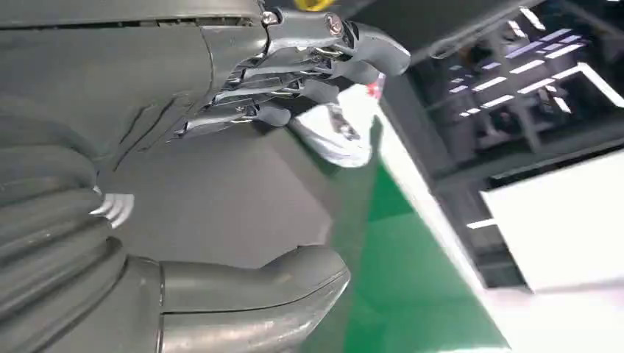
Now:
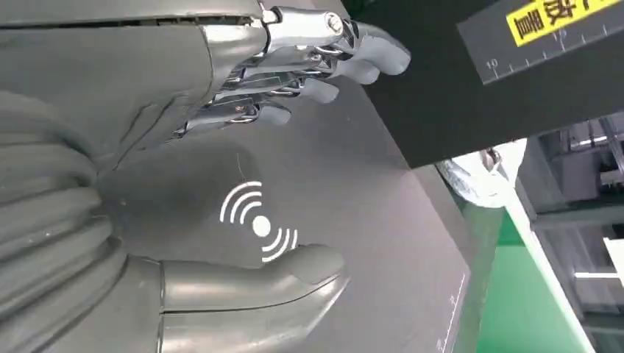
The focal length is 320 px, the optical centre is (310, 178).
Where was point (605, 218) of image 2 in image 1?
[482, 174]
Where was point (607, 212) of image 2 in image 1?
[483, 169]
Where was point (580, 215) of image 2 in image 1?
[464, 175]
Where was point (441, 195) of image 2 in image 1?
[299, 159]
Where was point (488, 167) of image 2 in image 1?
[340, 131]
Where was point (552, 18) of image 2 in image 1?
out of view
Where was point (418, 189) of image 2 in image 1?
[272, 155]
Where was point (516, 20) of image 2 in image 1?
out of view
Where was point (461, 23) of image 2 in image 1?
out of view
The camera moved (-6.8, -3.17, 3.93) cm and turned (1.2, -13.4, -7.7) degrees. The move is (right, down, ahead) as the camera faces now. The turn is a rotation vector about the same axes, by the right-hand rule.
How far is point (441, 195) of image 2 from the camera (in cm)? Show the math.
Same point in image 1: (299, 159)
Lens distortion: small
Corrected for the turn = (299, 159) rotated by (-1.2, 13.4, 7.7) degrees = (377, 169)
Shift in x = 377 - 441 = -64 px
Pixels from centre = 377 - 310 = 67 px
Depth = (focal length · move right - pixels from centre · move ahead) / shift = (320 · (-6.8) - 67 · 3.93) / (-64) = (-2176 - 263.31) / (-64) = -2439.31 / (-64) = 38.1 cm
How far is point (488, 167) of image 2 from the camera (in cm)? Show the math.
Same point in image 1: (340, 131)
Lens distortion: small
Corrected for the turn = (340, 131) rotated by (-1.2, 13.4, 7.7) degrees = (424, 145)
Shift in x = 424 - 488 = -64 px
Pixels from centre = 424 - 310 = 114 px
Depth = (focal length · move right - pixels from centre · move ahead) / shift = (320 · (-6.8) - 114 · 3.93) / (-64) = (-2176 - 448.02) / (-64) = -2624.02 / (-64) = 41.0 cm
